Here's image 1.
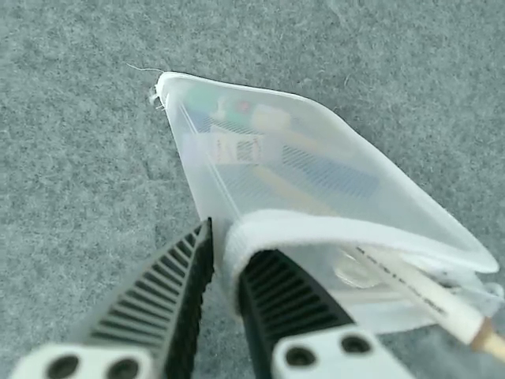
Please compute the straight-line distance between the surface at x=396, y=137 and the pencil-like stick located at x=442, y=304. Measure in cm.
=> 25.1
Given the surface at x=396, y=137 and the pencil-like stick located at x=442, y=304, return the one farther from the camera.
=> surface at x=396, y=137
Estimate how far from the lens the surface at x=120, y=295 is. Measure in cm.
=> 9.4
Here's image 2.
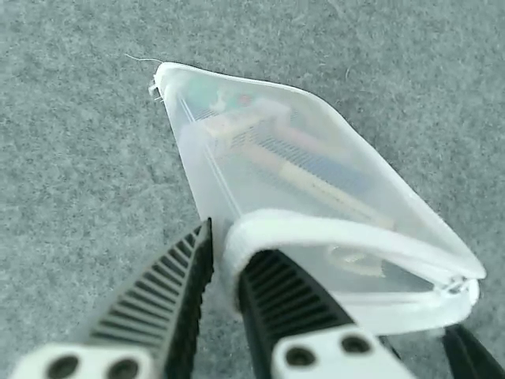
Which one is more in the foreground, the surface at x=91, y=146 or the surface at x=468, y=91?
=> surface at x=91, y=146
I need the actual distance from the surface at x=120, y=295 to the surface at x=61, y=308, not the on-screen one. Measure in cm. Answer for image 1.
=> 21.3
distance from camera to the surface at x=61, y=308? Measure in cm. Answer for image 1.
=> 26.8
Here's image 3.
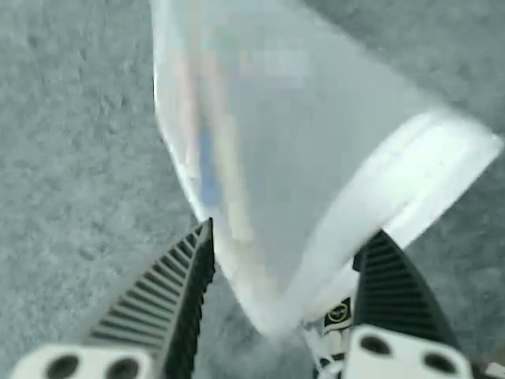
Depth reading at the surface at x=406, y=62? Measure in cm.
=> 30.4
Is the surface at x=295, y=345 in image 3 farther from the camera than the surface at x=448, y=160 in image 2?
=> No.
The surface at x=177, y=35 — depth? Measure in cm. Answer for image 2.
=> 30.1
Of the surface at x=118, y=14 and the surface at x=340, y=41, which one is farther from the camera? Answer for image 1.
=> surface at x=340, y=41
